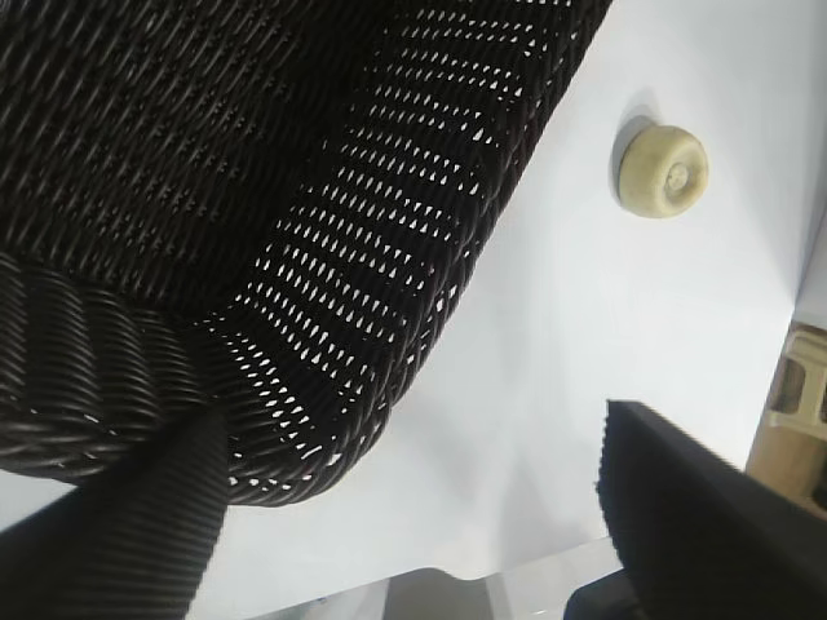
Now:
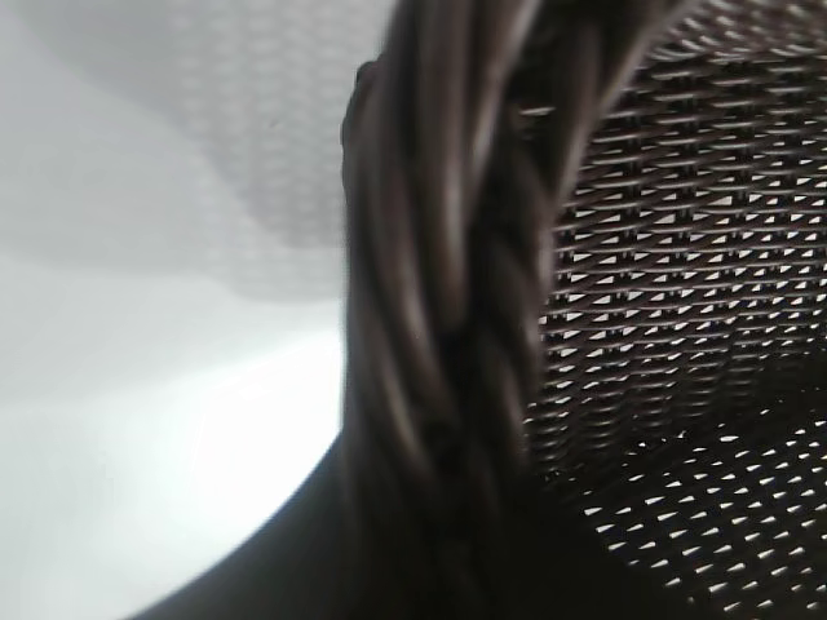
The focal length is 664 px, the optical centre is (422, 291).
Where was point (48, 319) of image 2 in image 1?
out of view
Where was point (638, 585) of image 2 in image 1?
on the gripper
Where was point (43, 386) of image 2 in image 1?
out of view
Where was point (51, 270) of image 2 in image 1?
out of view
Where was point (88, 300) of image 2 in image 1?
out of view
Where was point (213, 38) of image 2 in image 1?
out of view
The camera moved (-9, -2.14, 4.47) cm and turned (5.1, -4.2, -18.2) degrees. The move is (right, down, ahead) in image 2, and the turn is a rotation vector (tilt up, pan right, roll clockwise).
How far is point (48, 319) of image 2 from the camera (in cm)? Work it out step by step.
Match in image 1: out of view, so can't triangulate
Depth by eye ≈ 21.2 cm
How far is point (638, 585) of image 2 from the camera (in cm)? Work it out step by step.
Match in image 1: it moves with the camera, so can't triangulate
Depth by eye ≈ 6.8 cm
